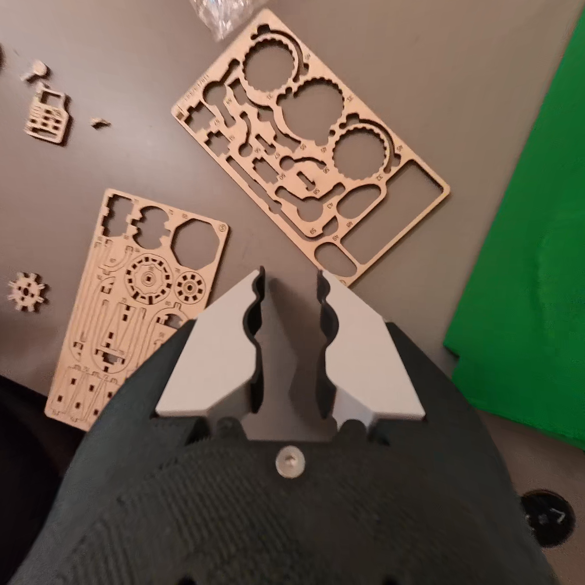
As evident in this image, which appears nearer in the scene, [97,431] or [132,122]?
[97,431]

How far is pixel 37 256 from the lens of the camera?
0.177 metres

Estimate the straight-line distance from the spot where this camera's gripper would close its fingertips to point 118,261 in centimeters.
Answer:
12.1

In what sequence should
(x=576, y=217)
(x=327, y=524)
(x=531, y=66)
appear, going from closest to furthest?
(x=327, y=524) < (x=576, y=217) < (x=531, y=66)

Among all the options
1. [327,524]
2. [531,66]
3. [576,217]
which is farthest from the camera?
[531,66]

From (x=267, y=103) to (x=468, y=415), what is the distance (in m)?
0.192

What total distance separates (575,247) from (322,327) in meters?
0.095

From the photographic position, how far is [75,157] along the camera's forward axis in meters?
0.173

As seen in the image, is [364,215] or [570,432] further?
[364,215]

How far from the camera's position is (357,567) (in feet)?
0.124

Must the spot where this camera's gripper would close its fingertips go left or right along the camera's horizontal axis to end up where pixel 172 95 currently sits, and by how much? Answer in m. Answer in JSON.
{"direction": "left", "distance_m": 0.081}

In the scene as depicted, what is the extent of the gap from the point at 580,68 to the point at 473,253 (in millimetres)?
98

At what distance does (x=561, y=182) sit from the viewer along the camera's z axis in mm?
103

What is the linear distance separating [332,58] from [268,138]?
0.211 feet

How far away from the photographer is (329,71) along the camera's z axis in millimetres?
154

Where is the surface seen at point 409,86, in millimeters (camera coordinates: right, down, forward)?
(73, -128, 152)

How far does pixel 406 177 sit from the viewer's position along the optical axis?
0.503 feet

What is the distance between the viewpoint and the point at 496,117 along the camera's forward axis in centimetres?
14.8

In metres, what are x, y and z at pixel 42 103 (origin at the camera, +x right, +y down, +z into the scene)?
(-0.176, -0.133, 0.172)

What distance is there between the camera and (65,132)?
17.4 cm

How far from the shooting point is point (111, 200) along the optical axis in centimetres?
17.2

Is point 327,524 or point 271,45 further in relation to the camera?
point 271,45

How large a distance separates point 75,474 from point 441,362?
171 mm

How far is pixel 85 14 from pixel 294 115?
0.547 feet

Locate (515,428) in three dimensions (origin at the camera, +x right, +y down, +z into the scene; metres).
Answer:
(0.135, 0.082, 0.148)

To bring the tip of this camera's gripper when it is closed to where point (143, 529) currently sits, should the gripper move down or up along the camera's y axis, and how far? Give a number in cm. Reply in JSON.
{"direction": "down", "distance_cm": 5.4}

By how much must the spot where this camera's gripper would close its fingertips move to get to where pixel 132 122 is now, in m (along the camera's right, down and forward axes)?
(-0.110, -0.103, 0.017)
